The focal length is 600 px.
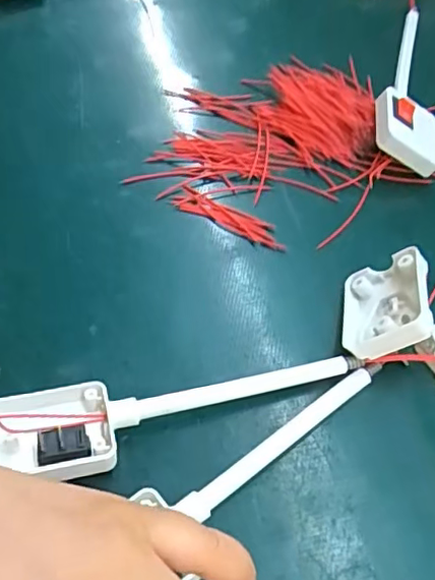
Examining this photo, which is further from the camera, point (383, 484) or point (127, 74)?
point (127, 74)

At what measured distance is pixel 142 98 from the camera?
36.2cm

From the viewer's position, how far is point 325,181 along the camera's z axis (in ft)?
1.105

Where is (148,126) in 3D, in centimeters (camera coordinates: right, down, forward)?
(-4.0, -9.6, 35.3)

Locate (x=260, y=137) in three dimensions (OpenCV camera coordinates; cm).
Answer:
(2.5, -8.7, 34.6)

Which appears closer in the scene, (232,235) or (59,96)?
(232,235)

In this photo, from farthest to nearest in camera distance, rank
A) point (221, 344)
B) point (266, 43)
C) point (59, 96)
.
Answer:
point (266, 43), point (59, 96), point (221, 344)

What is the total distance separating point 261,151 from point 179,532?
22.2 centimetres

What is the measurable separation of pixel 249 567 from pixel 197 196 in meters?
0.192

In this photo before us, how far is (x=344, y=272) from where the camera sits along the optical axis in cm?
29.8

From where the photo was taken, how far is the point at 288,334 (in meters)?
0.284

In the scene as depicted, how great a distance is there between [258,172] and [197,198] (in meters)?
0.038

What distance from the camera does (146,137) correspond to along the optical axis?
13.69 inches

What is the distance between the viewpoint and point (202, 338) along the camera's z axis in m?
0.279

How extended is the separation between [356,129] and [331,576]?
232 millimetres

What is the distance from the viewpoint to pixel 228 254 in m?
0.306

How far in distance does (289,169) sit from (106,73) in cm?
13.2

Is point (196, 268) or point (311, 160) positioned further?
point (311, 160)

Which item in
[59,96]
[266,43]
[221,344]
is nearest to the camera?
[221,344]

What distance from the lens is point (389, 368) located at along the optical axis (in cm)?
27.4

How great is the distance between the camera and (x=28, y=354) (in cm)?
26.8

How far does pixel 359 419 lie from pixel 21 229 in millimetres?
188

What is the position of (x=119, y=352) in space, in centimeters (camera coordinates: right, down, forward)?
(-4.5, 2.8, 27.4)
